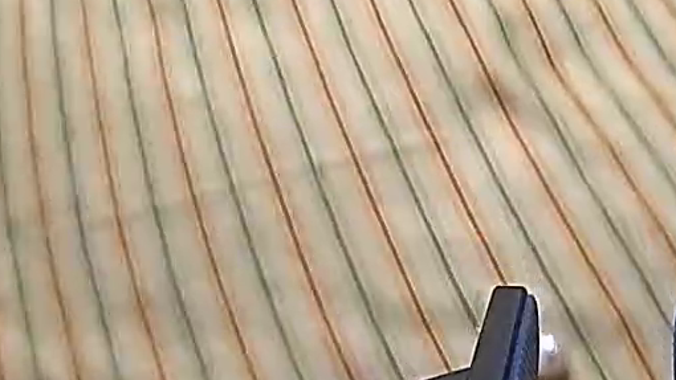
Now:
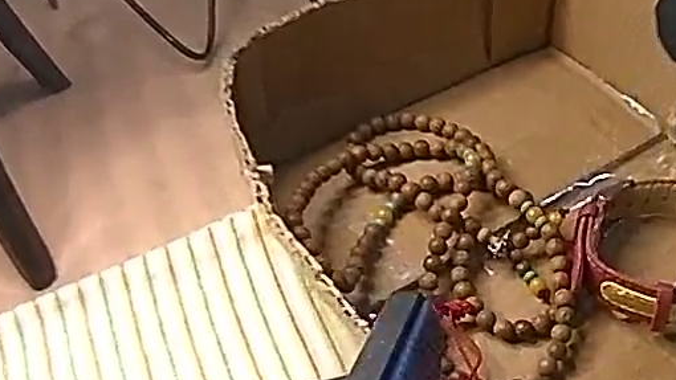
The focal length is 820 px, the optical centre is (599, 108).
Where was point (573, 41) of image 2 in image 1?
out of view
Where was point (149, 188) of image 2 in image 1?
out of view
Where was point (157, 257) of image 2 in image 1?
out of view
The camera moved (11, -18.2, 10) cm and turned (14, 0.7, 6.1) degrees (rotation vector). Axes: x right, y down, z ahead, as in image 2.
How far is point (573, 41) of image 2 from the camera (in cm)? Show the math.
Match in image 1: out of view, so can't triangulate
Estimated depth ≈ 37.4 cm
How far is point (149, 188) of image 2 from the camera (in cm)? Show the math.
Match in image 1: out of view, so can't triangulate
Estimated depth ≈ 30.1 cm
